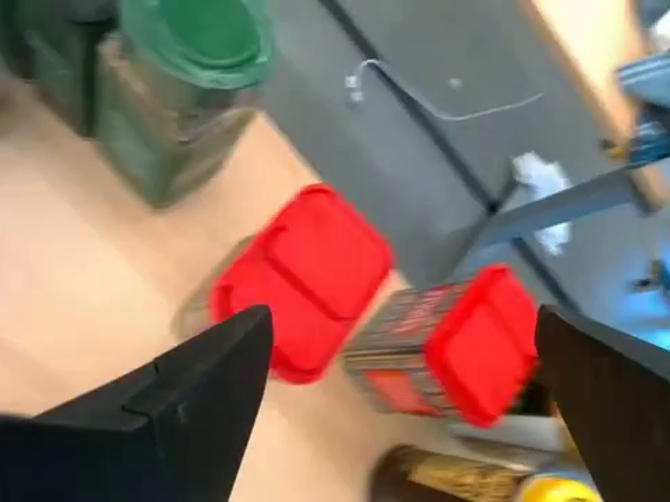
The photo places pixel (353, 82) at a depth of 151.3 cm.
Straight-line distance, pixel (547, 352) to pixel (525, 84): 217.2 cm.
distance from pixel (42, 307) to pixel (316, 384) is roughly 12.7 cm
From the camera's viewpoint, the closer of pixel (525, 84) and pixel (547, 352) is pixel (547, 352).
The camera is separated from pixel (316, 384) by 23.8 cm.
